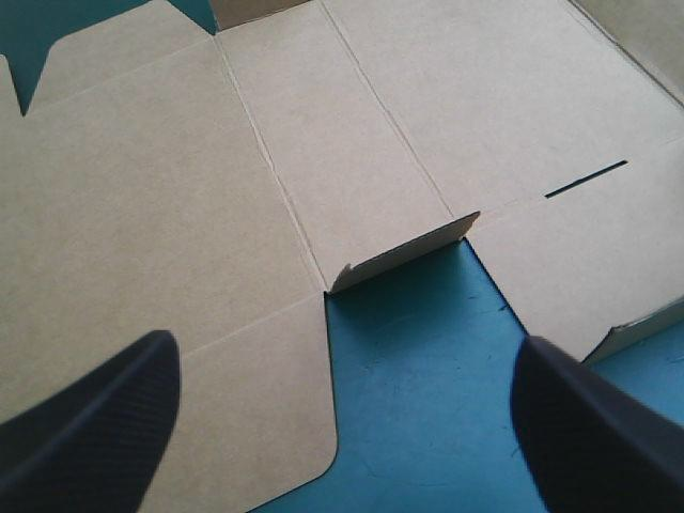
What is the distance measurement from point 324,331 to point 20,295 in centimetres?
22.6

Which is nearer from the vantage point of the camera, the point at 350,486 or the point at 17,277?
the point at 350,486

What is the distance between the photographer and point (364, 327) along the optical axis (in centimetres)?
33.2

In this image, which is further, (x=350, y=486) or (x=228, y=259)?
(x=228, y=259)

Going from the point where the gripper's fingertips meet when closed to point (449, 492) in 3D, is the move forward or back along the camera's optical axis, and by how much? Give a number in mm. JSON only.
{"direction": "forward", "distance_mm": 160}

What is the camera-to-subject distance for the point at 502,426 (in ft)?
0.96

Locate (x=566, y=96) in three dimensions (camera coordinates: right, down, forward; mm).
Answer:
(165, -99, 389)

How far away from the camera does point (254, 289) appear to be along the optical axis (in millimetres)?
357

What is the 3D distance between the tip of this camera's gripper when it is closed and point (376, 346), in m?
0.21

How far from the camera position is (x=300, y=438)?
30.8 centimetres

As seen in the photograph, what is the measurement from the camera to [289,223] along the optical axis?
1.236 ft

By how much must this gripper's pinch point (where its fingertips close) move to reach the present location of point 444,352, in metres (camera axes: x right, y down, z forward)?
(0.060, 0.040, 0.195)

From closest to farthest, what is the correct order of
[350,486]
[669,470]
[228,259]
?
[669,470] → [350,486] → [228,259]

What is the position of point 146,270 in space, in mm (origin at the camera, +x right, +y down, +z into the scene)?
(-138, 28, 378)

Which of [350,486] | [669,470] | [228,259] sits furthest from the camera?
[228,259]

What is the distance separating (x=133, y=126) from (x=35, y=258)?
130mm

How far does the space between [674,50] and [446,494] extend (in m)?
0.35

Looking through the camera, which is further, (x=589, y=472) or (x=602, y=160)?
(x=602, y=160)

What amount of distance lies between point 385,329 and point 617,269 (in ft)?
0.47

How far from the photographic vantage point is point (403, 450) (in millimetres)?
296

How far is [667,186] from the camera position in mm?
342

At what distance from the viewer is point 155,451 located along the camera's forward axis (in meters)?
0.11

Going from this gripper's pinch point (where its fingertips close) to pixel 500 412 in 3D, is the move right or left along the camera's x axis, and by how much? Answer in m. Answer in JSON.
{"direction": "right", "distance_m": 0.088}

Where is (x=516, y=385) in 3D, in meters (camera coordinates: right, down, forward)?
(0.040, 0.035, 0.120)

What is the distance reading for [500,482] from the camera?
11.05 inches

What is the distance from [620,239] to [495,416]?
13.6 centimetres

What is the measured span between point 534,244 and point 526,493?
145 millimetres
